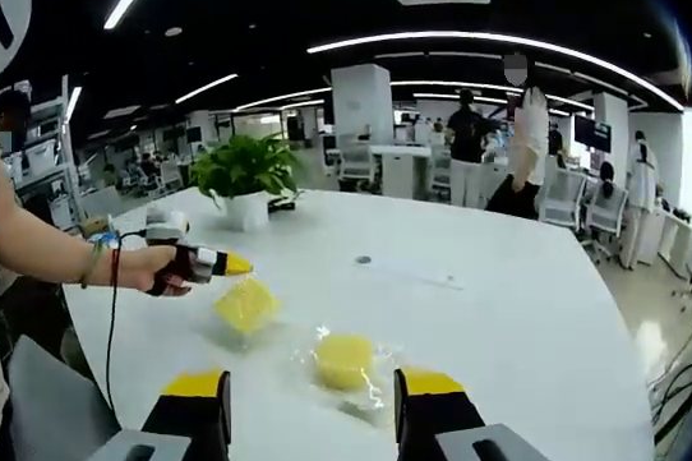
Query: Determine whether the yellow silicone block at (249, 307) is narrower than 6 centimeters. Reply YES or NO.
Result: NO
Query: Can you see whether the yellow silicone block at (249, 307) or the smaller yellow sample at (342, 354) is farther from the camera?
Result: The yellow silicone block
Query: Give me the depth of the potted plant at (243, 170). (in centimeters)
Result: Around 76.7 centimeters
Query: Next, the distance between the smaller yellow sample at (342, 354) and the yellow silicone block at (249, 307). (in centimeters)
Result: Around 15.9 centimeters
